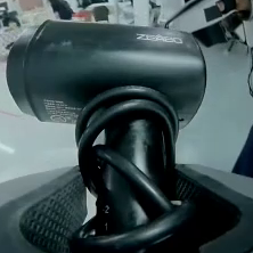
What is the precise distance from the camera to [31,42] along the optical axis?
0.317ft

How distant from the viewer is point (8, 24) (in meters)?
3.342

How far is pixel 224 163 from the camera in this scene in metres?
1.392

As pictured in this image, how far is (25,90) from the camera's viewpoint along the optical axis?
0.109 m

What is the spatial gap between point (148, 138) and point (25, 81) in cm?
9.0

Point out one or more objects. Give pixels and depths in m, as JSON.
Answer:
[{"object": "hair dryer", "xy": [104, 81], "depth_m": 0.104}]

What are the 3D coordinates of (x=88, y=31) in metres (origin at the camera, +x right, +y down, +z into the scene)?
(-0.026, -0.062, 0.100)

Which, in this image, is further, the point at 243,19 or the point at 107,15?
the point at 107,15

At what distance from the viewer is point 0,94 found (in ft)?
8.040

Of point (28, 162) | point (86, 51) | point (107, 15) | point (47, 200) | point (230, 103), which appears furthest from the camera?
point (107, 15)

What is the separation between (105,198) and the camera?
0.332 ft

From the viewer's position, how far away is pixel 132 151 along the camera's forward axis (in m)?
0.104

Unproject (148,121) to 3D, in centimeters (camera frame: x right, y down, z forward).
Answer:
(1.4, -0.3, 10.5)

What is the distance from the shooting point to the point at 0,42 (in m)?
3.142

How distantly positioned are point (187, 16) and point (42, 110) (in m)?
0.212

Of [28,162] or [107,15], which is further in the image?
[107,15]

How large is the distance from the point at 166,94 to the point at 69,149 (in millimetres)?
1702
